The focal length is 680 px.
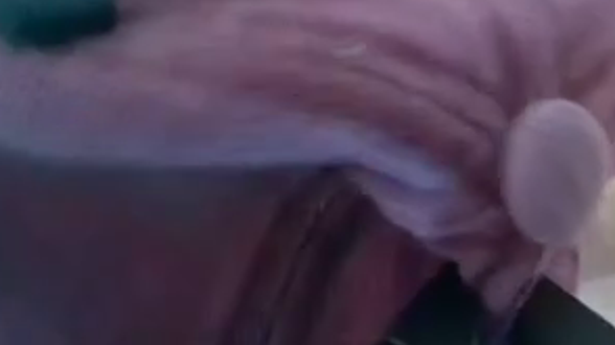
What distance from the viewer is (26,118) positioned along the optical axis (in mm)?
89

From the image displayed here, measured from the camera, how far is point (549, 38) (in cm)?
8.8

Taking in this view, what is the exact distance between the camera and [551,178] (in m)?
0.082

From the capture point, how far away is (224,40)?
9.1cm

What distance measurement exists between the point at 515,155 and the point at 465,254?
1.6 centimetres

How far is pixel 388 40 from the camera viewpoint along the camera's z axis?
8.9cm

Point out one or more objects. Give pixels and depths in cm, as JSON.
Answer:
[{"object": "top button", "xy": [553, 170], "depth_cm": 8.2}]

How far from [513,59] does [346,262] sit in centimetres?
4.0

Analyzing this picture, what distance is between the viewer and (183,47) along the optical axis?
9.1 centimetres

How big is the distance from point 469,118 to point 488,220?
0.014 m

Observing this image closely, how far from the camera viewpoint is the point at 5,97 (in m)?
0.087

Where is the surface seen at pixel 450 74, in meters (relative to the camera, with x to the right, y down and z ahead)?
(0.019, -0.013, 0.088)

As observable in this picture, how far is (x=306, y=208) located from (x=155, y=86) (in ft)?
0.093

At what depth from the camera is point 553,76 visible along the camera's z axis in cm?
8.8

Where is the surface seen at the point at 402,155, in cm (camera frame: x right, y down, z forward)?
(1.3, -0.2, 8.8)
